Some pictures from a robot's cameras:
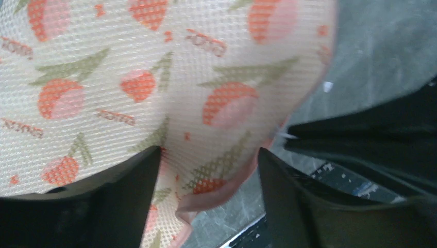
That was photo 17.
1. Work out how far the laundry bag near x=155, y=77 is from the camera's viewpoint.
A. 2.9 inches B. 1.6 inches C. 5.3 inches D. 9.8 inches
C. 5.3 inches
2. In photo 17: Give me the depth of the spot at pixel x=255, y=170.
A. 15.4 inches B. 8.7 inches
B. 8.7 inches
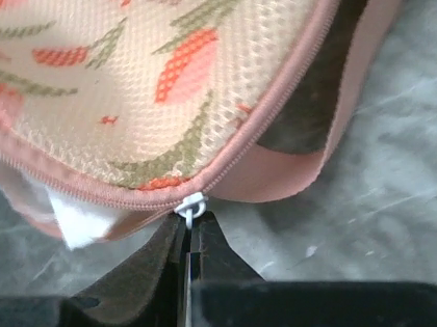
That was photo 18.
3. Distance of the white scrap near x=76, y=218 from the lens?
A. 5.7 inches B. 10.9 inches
A. 5.7 inches
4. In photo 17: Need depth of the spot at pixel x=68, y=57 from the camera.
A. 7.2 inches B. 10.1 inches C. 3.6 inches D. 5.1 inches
D. 5.1 inches
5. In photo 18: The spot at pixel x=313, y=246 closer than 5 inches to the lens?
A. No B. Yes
A. No
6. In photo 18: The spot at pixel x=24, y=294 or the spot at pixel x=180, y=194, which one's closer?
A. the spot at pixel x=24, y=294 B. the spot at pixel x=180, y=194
B. the spot at pixel x=180, y=194
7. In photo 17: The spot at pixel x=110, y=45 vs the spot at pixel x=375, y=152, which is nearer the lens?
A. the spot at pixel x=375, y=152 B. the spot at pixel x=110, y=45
A. the spot at pixel x=375, y=152
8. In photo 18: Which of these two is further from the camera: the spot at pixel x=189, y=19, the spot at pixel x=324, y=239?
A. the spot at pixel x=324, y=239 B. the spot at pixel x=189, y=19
A. the spot at pixel x=324, y=239
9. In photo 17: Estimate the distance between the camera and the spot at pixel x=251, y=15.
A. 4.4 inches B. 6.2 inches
A. 4.4 inches
